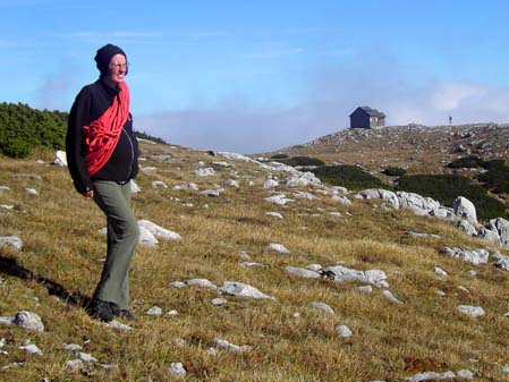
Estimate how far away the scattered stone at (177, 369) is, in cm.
628.1
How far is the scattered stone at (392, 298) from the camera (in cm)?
1119.5
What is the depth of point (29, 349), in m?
6.16
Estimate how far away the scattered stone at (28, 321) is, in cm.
675.0
